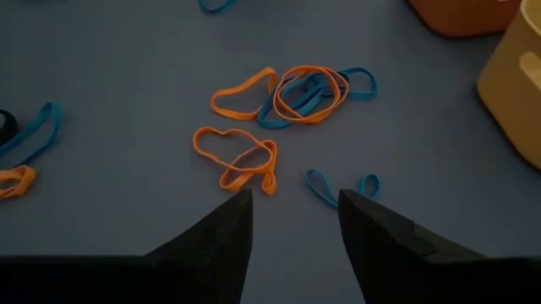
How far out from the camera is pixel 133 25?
312 mm

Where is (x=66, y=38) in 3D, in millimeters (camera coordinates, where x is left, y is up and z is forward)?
(227, 126, 298)

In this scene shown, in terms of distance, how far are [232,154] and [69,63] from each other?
20.5 cm

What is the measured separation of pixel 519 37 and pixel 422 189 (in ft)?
0.46

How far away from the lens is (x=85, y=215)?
0.652ft

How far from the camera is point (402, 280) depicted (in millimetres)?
64

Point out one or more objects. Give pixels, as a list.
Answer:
- small blue band (320,193)

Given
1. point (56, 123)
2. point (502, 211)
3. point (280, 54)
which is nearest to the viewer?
point (502, 211)

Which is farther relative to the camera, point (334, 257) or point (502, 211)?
point (502, 211)

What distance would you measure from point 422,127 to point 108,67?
0.31m

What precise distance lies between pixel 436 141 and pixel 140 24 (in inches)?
13.19

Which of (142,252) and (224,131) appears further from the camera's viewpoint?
(224,131)

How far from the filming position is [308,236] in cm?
19.6

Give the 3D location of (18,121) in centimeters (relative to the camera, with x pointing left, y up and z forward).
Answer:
(22.6, 2.8, 24.1)

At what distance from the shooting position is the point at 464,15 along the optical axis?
0.28 m

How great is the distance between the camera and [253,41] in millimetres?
303

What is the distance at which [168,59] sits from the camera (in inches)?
11.22

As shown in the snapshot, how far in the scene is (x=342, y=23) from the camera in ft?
1.06
